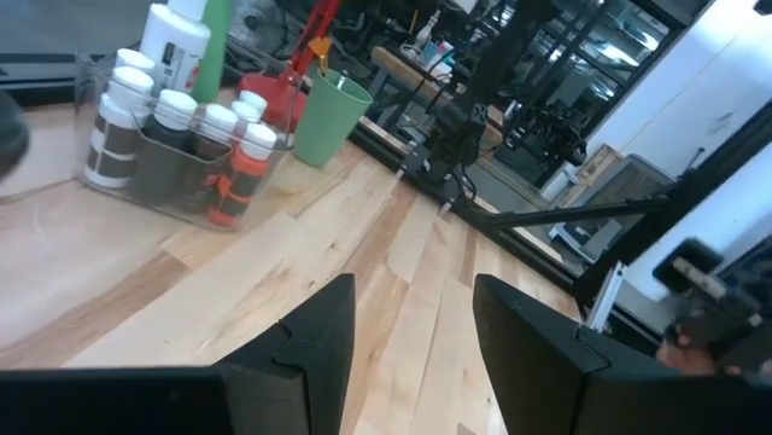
Would you say the small green bottle at [215, 19] is left or right of the gripper?
Left!
What is the lateral distance, with direction, from the gripper tips to the taller white bottle at [175, 40] in centimetres?
About 18.9 centimeters to the left.
In camera terms, does the TCP go up or down to point at the small green bottle at [215, 19]?
Shift up, then it points at the small green bottle at [215, 19].
What distance is the small green bottle at [215, 19] from the camera at in centimetres?
Depth: 37.6 centimeters.
Question for the scene: gripper goes 12 centimeters ahead in its facing direction — is the taller white bottle at [175, 40] still beyond it? Write 1 for yes and 0 for no.
1
